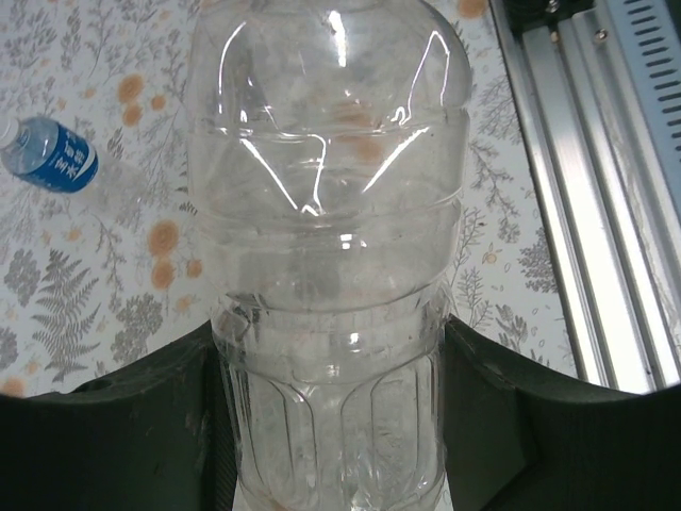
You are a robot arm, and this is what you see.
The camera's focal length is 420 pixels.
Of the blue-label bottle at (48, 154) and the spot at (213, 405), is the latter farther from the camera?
No
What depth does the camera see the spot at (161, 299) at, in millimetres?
434 mm
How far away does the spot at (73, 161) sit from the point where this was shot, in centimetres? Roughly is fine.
38 cm
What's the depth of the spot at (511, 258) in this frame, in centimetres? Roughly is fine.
34 cm
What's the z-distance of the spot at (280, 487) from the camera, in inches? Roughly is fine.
3 in
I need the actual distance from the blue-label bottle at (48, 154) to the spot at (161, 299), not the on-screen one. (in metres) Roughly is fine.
0.17 m
